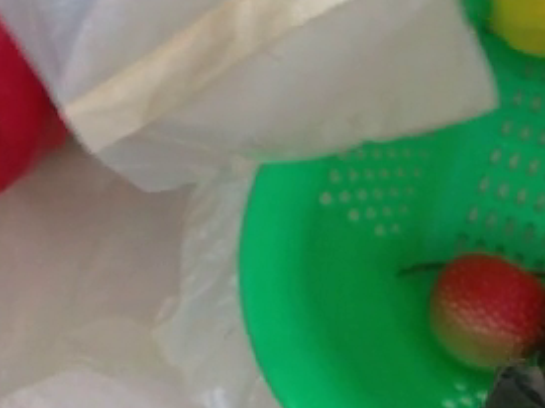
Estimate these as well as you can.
Query: Does the camera see pixel (56,185) at a greater distance than pixel (4,56)?
(1) No
(2) Yes
Result: 2
Query: how far apart pixel (387,66) and pixel (4,56)
(1) 0.454 meters
(2) 0.226 meters
Result: 2
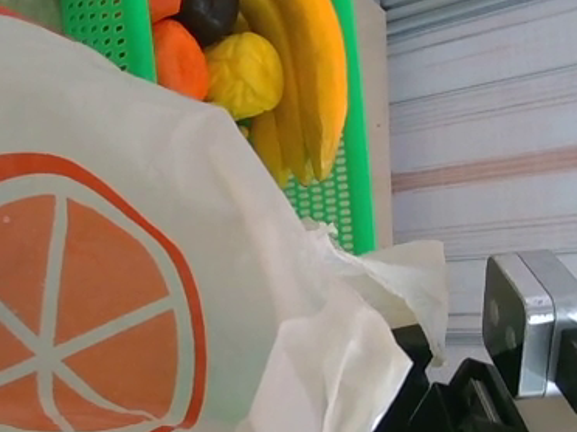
Query: how far apart pixel (295,107) and pixel (267,102)
(1) 0.044 meters
(2) 0.023 meters
Result: 2
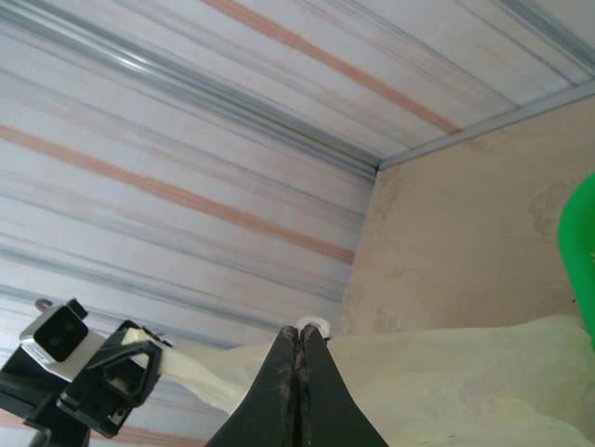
Query: how far apart pixel (359,26) and pixel (289,165)
(1) 0.438 meters
(2) 0.697 meters
Result: 1
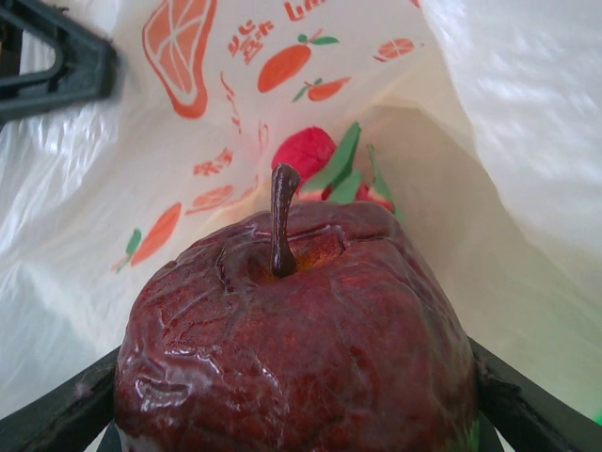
Query: how far apart pixel (150,381) and pixel (416,96)
(1) 0.698 meters
(2) 1.326 meters
(3) 0.367 meters
(4) 2.518 meters
Result: 3
